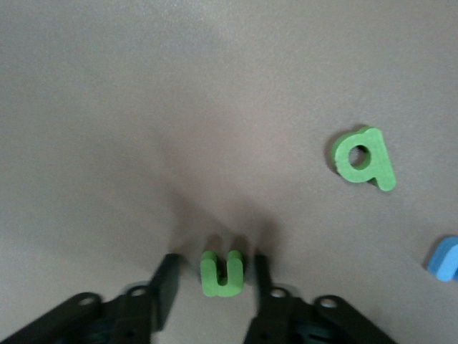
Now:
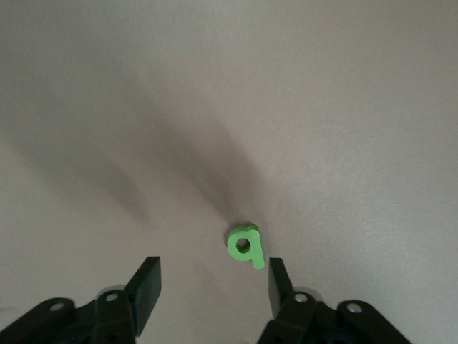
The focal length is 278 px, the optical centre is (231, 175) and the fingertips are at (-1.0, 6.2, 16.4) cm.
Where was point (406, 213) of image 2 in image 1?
out of view
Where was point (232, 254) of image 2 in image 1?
[344, 174]
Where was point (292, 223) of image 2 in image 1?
[429, 111]
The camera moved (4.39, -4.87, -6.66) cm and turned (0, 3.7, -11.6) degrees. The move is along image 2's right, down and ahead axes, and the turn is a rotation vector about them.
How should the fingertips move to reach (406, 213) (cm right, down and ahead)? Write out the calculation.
Same point in image 1: out of view, so can't triangulate
Estimated depth ≈ 19.6 cm
Right of the camera ≈ 12.5 cm
Down from the camera ≈ 2.7 cm
Offset = (right, down, depth) - fingertips = (12.5, 2.7, 19.6) - (-1.0, 6.2, 16.4) = (13.5, -3.5, 3.2) cm
If I closed now, would that point be between the fingertips? no
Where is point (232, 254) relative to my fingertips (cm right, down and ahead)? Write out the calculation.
Same point in image 1: (344, 174)
Lens distortion: small
Corrected for the turn = (344, 174) rotated by (0, -3.7, 11.6) degrees = (322, 194)
Disparity in x = 322 - 232 = 90 px
Pixels from centre = 322 - 231 = 91 px
Depth = (focal length × move right - pixels from centre × move ahead) / disparity = (278 × 4.39 - 91 × (-6.66)) / 90 = (1220.42 - (-606.06)) / 90 = 1826.48 / 90 = 20.3 cm
Right of the camera = (x - centre x) × depth / focal length = (232 - 231) × 20.3 / 278 = 0.1 cm
Down from the camera = (y - centre y) × depth / focal length = (254 - 175) × 20.3 / 278 = 5.8 cm
Offset = (right, down, depth) - fingertips = (0.1, 5.8, 20.3) - (-1.0, 6.2, 16.4) = (1.1, -0.4, 3.9) cm
If I closed now, would that point be between the fingertips? no
